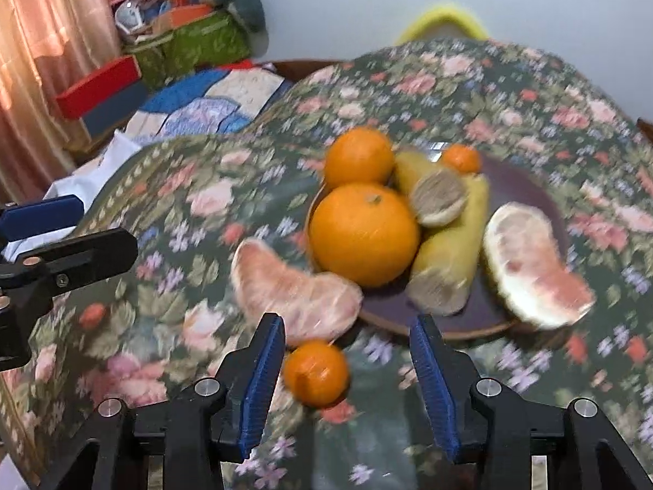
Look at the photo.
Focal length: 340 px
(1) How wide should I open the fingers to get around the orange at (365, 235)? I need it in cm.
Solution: 6 centimetres
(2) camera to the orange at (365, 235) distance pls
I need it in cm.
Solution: 18 centimetres
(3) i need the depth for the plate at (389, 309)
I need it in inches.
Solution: 8 inches
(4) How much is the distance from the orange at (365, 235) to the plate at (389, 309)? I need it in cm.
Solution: 5 centimetres
